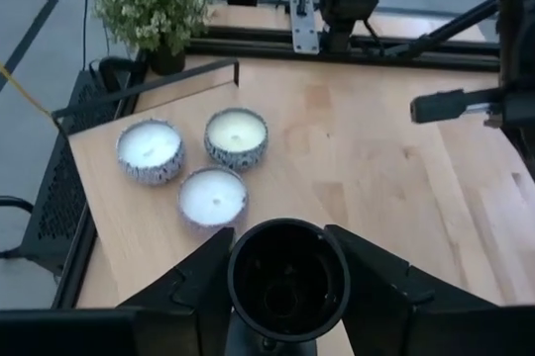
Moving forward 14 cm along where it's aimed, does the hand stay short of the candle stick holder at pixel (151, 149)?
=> yes
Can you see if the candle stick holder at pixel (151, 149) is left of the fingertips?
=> yes
